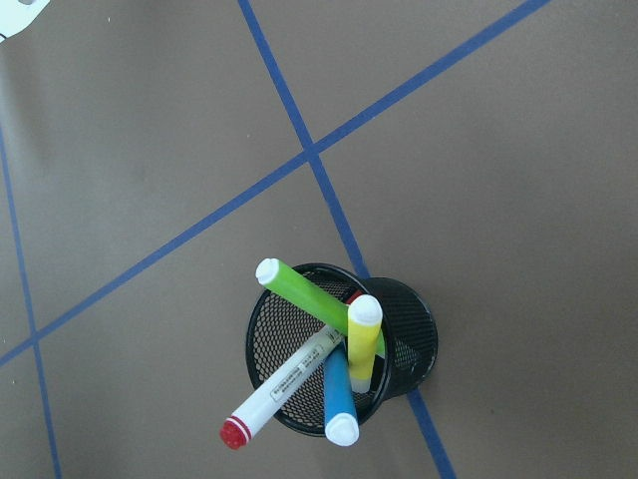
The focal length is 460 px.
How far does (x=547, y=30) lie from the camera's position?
28.2 centimetres

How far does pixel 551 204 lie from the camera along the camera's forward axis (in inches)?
10.73

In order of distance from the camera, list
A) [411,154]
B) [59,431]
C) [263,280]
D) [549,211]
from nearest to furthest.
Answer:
[263,280] → [549,211] → [411,154] → [59,431]

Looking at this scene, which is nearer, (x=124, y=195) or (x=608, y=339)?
(x=608, y=339)

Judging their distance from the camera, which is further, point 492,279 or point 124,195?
point 124,195

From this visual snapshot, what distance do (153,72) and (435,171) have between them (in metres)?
0.322

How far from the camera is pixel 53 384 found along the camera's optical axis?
51.1cm

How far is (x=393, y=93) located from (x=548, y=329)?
0.188 m

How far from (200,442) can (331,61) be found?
0.335 meters

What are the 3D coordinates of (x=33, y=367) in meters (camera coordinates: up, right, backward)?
(-0.151, -0.333, -0.535)

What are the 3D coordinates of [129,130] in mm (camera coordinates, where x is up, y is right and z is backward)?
(113, -200, -483)

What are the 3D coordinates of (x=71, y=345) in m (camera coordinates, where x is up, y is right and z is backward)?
(-0.118, -0.270, -0.501)

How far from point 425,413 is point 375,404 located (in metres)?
0.094

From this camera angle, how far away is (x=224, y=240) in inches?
15.79

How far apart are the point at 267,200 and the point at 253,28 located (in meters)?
0.157

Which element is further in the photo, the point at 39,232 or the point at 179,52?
the point at 39,232

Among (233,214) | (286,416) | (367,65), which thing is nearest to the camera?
(286,416)

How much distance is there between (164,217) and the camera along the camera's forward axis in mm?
443

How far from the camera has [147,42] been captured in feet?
1.581

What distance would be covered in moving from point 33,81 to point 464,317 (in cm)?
60.9

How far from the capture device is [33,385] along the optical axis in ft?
1.743

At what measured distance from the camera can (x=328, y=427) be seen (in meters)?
0.178

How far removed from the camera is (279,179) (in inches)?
14.83
